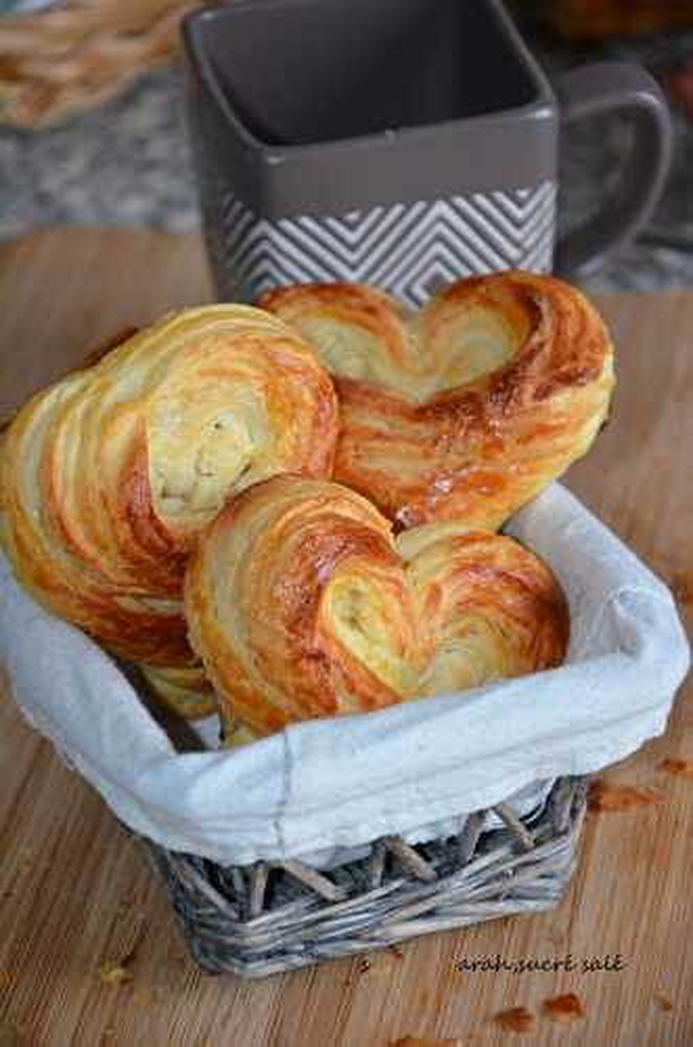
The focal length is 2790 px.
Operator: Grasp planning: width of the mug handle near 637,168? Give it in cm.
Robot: The mug handle near 637,168: about 3.5 cm.
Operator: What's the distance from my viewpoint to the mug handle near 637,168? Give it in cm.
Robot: 86.4 cm or so.
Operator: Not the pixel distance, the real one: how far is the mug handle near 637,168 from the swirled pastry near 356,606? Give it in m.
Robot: approx 0.267 m
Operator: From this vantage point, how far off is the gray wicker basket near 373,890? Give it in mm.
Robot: Roughly 657 mm from the viewpoint.
